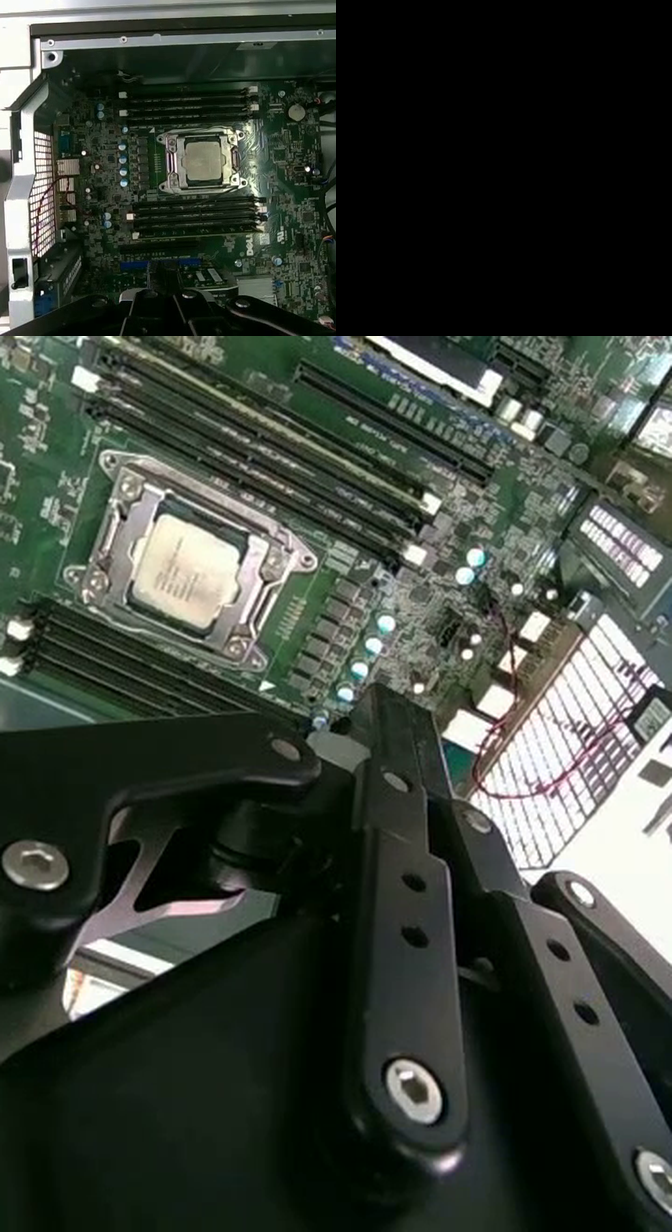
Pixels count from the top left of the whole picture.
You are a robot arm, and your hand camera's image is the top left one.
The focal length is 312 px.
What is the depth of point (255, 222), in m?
0.351
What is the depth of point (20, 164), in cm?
22.3
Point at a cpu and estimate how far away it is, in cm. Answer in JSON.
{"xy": [202, 157], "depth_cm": 35.4}
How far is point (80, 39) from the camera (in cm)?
21.2
